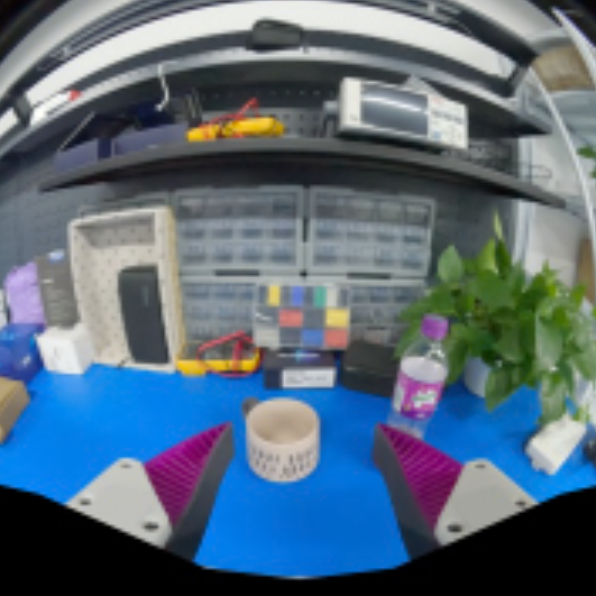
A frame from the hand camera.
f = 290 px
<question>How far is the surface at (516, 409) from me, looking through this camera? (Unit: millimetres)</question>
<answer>458 millimetres</answer>
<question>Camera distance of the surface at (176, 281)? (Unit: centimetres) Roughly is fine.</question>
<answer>59 centimetres</answer>
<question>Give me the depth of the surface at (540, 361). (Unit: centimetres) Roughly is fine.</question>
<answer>26 centimetres</answer>
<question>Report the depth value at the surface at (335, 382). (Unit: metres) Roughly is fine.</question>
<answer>0.58 metres</answer>
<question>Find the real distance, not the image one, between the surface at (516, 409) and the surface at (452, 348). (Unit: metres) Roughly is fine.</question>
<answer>0.27 metres</answer>
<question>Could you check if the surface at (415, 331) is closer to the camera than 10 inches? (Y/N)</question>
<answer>N</answer>
